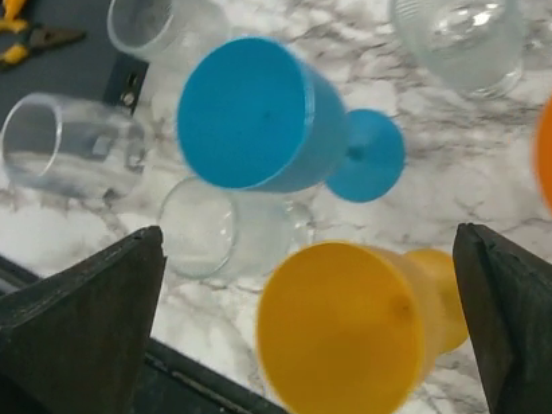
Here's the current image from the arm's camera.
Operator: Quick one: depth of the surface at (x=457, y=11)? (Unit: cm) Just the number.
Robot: 27.5
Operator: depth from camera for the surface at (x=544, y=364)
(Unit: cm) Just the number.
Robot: 8.9
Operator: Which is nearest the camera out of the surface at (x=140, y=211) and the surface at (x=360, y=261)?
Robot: surface at (x=360, y=261)
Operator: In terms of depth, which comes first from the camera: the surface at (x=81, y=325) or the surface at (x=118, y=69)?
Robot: surface at (x=81, y=325)
